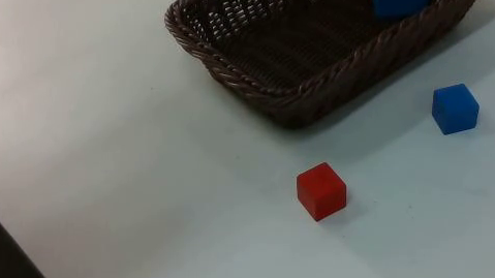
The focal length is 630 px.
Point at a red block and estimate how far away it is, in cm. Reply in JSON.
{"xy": [321, 192], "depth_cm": 48.3}
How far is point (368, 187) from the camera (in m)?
0.515
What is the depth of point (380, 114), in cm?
57.2
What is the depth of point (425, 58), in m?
0.618
